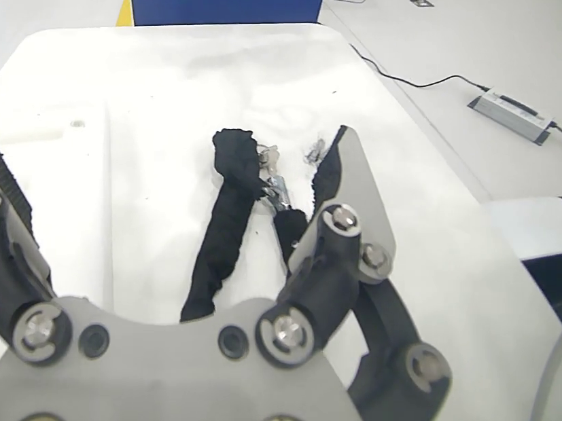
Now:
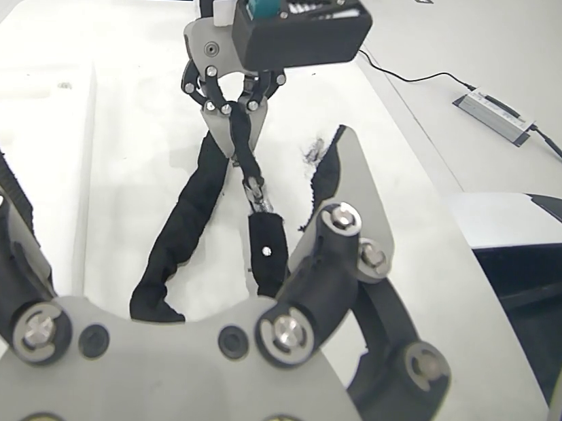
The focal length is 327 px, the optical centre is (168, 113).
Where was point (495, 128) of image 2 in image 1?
[514, 128]
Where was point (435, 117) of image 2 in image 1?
[451, 121]
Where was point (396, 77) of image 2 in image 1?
[406, 83]
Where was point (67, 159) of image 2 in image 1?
[86, 207]
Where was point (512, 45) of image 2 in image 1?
[519, 41]
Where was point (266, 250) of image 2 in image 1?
hidden
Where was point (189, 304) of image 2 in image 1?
hidden
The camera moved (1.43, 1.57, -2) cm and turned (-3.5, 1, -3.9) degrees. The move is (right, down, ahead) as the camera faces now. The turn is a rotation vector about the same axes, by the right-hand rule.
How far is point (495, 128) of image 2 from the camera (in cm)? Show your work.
In image 1: (514, 128)
Lens distortion: too large to triangulate
Estimated depth: about 127.3 cm
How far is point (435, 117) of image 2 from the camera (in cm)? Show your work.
In image 1: (451, 121)
Lens distortion: too large to triangulate
Estimated depth: about 133.3 cm
